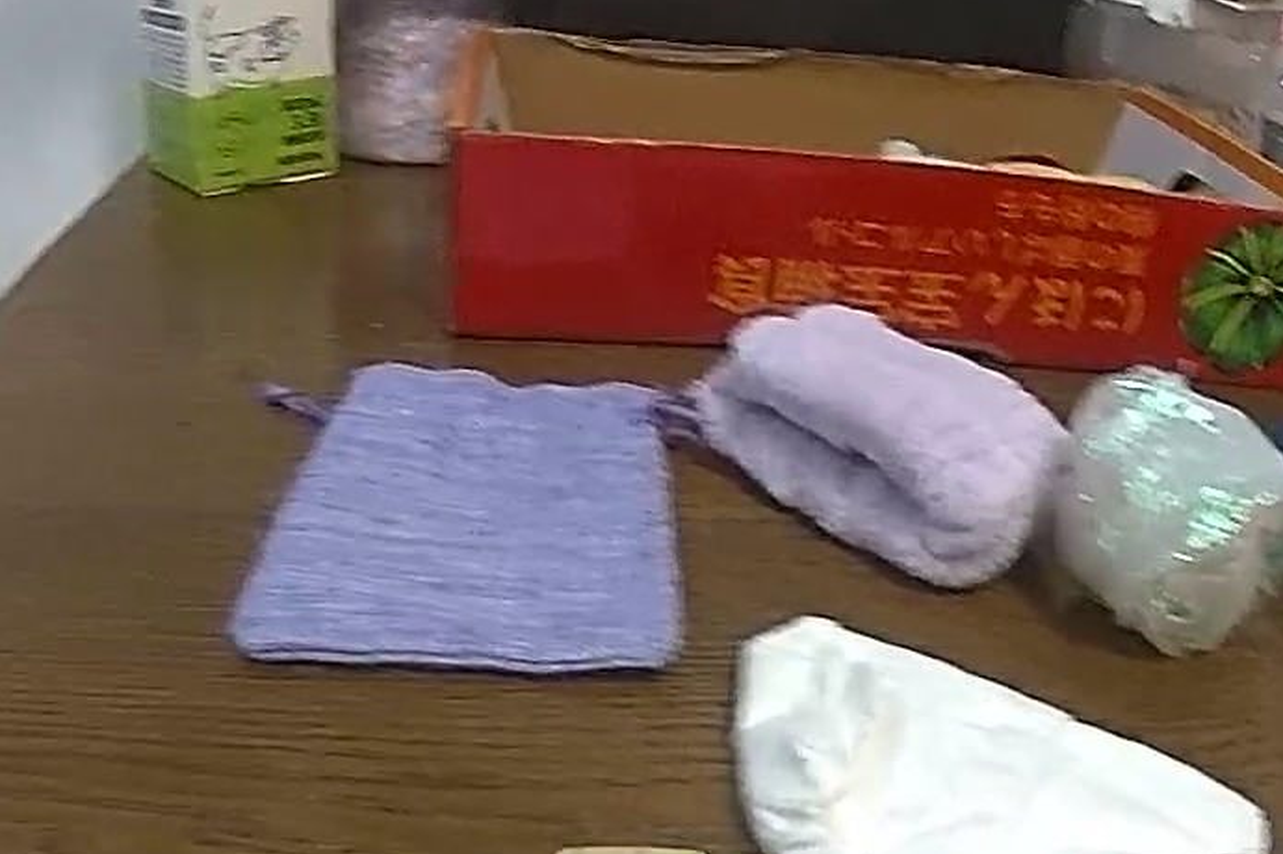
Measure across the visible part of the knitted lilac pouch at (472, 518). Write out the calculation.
True size ≈ 9.6 cm
Edge pixels: (279, 509), (670, 529)
Size in pixels = √((670 − 279)² + (529 − 509)²) = 392 px
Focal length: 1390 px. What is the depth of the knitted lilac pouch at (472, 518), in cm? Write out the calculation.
Distance from the camera = focal length × true size / size in pixels = 1390 × 9.6 / 392 = 34.0 cm
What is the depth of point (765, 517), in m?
0.358
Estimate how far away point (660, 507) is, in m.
0.346
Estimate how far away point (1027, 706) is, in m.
0.269
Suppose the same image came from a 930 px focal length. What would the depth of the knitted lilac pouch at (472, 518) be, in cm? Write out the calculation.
Distance from the camera = focal length × true size / size in pixels = 930 × 9.6 / 392 = 22.8 cm
